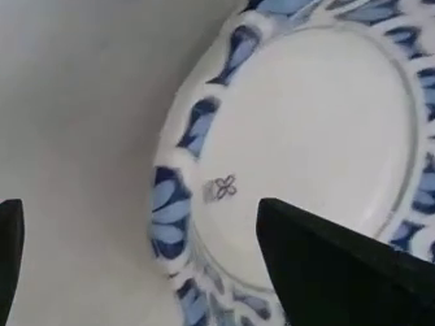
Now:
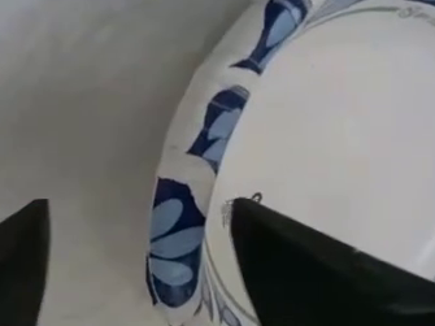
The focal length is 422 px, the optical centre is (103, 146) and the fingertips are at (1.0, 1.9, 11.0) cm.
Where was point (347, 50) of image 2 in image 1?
[297, 59]
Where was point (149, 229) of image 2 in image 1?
[150, 202]
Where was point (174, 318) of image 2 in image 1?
[171, 267]
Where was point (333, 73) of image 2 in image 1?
[287, 78]
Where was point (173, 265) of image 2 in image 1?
[168, 228]
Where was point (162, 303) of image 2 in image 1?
[163, 256]
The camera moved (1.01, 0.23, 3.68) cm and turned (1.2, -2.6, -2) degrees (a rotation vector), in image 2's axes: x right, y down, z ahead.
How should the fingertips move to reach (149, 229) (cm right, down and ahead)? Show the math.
In image 1: (150, 202)
Lens distortion: small
Corrected for the turn = (150, 202) rotated by (-1.2, 2.6, 2) degrees = (168, 213)
Parallax in x = 168 - 149 = 19 px
Pixels from centre = 168 - 103 = 65 px
Depth = (focal length * move right - pixels from centre * move ahead) / parallax = (422 * 1.01 - 65 * 3.68) / 19 = (426.22 - 239.2) / 19 = 187.02 / 19 = 9.8 cm
Right of the camera = (x - centre x) * depth / focal length = (149 - 103) * 9.8 / 422 = 1.1 cm
Down from the camera = (y - centre y) * depth / focal length = (229 - 146) * 9.8 / 422 = 1.9 cm
From the fingertips = (right, down, depth) - fingertips = (1.1, 1.9, 9.8) - (1.0, 1.9, 11.0) = (0.1, 0.0, -1.2) cm
Is that point where the fingertips would close? yes
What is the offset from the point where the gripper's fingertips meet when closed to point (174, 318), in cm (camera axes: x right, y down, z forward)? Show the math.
In image 1: (171, 267)
Lens distortion: small
Corrected for the turn = (171, 267) rotated by (-1.2, 2.6, 2) degrees = (187, 280)
Parallax in y = 280 - 318 = -38 px
Pixels from centre = 280 - 146 = 134 px
Depth = (focal length * move down - pixels from centre * move ahead) / parallax = (422 * 0.23 - 134 * 3.68) / (-38) = (97.06 - 493.12) / (-38) = -396.06 / (-38) = 10.4 cm
Right of the camera = (x - centre x) * depth / focal length = (174 - 103) * 10.4 / 422 = 1.7 cm
Down from the camera = (y - centre y) * depth / focal length = (318 - 146) * 10.4 / 422 = 4.2 cm
From the fingertips = (right, down, depth) - fingertips = (1.7, 4.2, 10.4) - (1.0, 1.9, 11.0) = (0.7, 2.3, -0.6) cm
Is that point where the fingertips would close? no
